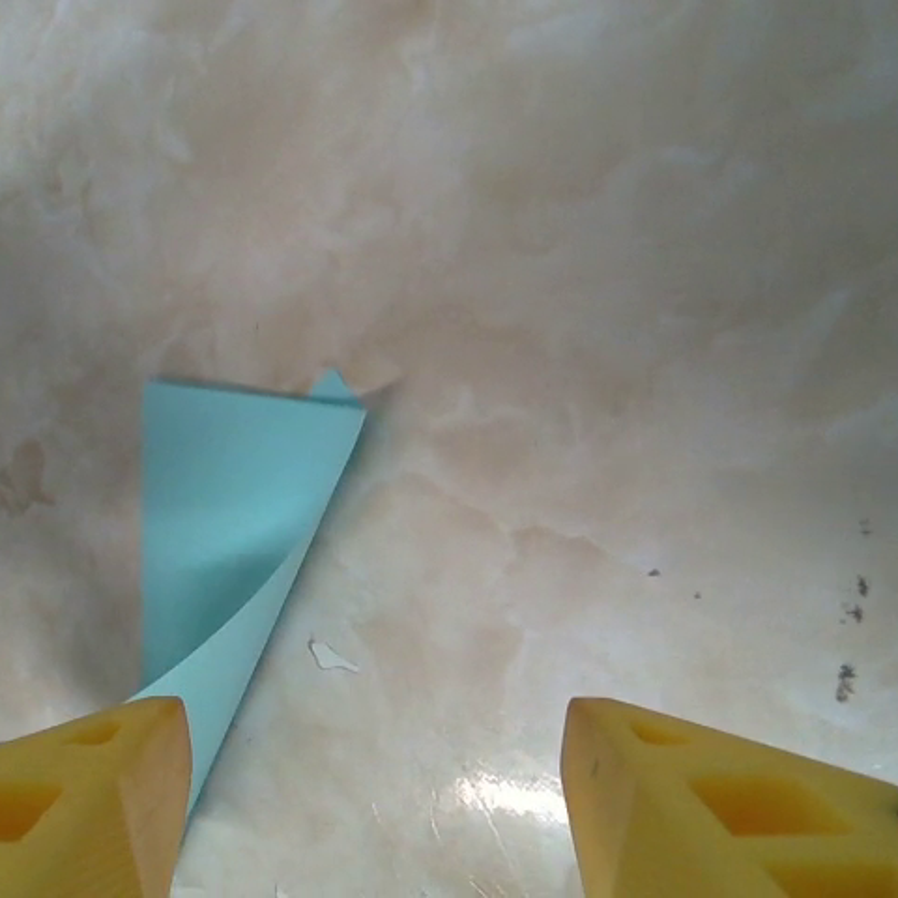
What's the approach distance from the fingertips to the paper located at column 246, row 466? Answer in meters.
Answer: Approximately 0.11 m
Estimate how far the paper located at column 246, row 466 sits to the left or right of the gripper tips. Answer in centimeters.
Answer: 3 cm to the left
